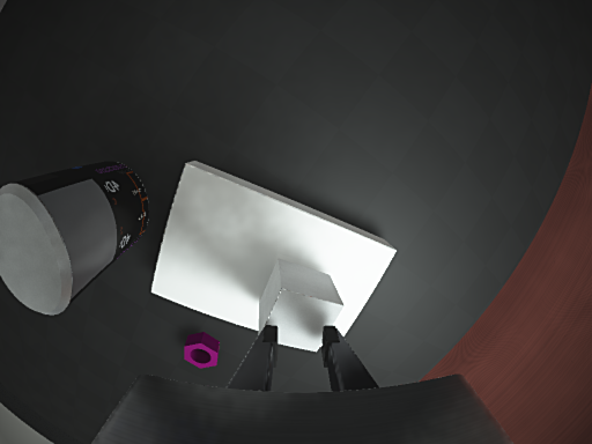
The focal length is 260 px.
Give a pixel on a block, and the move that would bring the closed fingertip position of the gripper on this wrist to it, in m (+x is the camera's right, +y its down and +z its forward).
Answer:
(300, 304), offset (0.000, -0.024, -0.002)

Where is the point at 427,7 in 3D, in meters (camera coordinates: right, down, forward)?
(0.118, -0.192, 0.161)

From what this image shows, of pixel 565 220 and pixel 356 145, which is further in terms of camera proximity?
pixel 565 220

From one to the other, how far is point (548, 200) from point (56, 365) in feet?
2.38

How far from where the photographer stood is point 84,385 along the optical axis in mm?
245

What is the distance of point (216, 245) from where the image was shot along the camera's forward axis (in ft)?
0.58

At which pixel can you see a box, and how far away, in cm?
(246,245), 18.1 cm

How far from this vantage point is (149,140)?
175 millimetres

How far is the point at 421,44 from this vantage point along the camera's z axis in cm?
17.2

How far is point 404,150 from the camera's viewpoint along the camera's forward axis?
0.20 m

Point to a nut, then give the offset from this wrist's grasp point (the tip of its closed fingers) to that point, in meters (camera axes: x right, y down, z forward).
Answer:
(200,355), offset (-0.098, 0.061, 0.077)

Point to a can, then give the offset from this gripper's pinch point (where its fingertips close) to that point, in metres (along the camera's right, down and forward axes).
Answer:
[67,230], offset (-0.109, -0.068, -0.062)

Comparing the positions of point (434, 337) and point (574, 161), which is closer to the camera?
point (434, 337)

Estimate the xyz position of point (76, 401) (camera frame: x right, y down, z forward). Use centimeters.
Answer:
(-36.3, 29.8, 25.7)

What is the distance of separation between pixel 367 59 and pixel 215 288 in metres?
0.21

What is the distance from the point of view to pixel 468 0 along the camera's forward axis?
0.519 ft

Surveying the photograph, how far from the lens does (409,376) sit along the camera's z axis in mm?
287

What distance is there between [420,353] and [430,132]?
0.832ft

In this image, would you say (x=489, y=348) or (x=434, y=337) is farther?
(x=489, y=348)

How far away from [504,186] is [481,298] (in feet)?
0.46

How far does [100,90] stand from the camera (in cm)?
15.5
